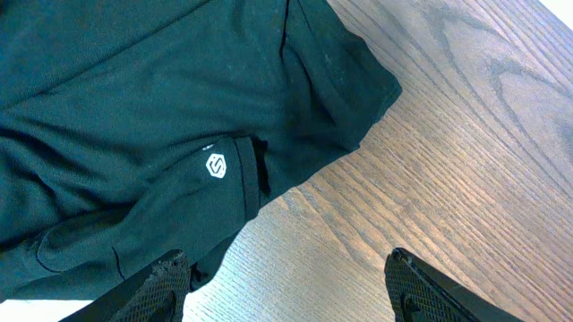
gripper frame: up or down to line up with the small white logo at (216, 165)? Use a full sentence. For pointing at the small white logo at (216, 165), the required vertical shift in the gripper frame is down.
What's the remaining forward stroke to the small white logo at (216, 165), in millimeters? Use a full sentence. The fingertips would draw even with the small white logo at (216, 165) after a forward move of 135 millimeters.
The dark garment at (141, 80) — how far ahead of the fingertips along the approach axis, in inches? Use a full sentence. The approach depth from the fingertips to the dark garment at (141, 80) is about 7.4 inches.
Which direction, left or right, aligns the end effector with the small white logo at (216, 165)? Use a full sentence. With respect to the fingers, the small white logo at (216, 165) is located on the left.
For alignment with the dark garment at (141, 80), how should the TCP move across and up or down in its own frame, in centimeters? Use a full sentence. The alignment correction needed for the dark garment at (141, 80) in the gripper frame is 12.9 centimeters to the left and 2.4 centimeters up.
